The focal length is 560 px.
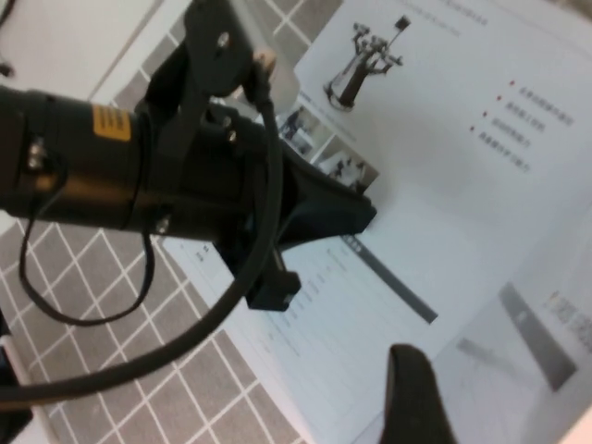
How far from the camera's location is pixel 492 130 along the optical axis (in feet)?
1.10

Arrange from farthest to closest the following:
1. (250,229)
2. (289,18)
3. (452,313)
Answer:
(289,18)
(452,313)
(250,229)

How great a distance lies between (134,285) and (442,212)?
0.26 metres

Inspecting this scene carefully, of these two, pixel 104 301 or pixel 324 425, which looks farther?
pixel 104 301

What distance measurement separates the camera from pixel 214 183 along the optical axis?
0.27 metres

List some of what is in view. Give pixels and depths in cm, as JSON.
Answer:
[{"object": "page", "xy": [518, 342], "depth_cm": 30.5}]

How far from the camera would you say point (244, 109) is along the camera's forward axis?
41.8 cm

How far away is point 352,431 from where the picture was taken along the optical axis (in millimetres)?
348

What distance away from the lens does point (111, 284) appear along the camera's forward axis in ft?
1.57

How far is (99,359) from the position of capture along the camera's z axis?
471 mm

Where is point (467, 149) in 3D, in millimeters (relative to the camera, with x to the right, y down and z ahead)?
(105, -52, 341)

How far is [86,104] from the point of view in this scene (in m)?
0.26

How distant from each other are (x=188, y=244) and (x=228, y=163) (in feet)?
0.60

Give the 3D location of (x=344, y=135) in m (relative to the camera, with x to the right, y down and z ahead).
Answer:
(0.035, -0.068, 0.386)

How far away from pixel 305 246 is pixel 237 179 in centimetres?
12.4

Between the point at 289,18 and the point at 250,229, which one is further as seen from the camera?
the point at 289,18

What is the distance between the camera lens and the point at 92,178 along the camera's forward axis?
0.811 ft

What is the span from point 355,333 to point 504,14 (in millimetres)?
216
